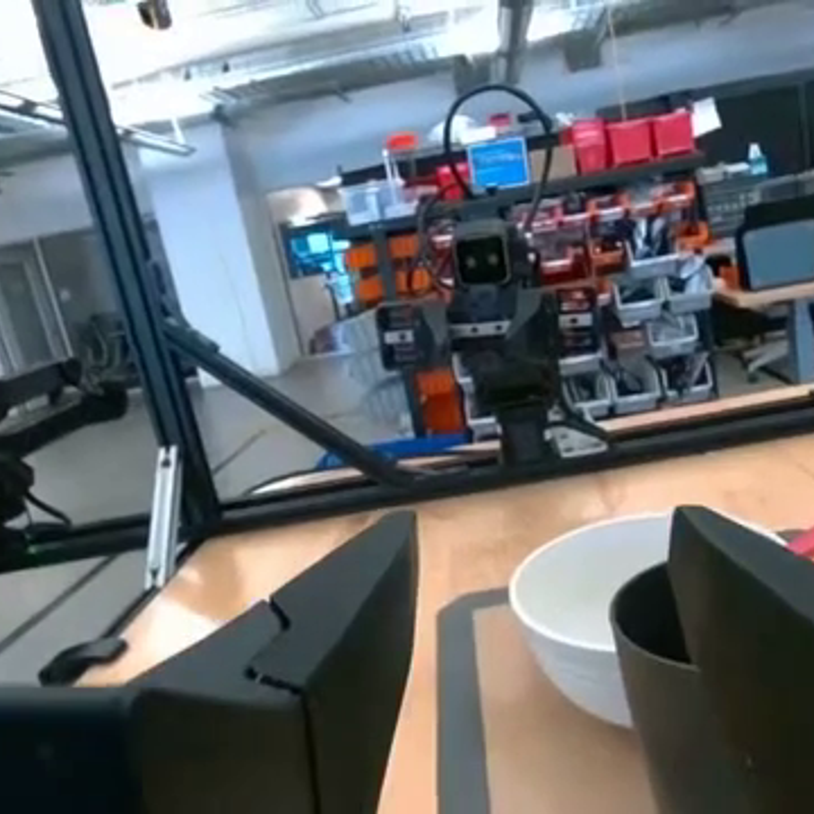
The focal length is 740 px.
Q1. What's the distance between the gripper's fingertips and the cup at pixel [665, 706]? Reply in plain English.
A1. About 13.9 cm from the cup at pixel [665, 706].

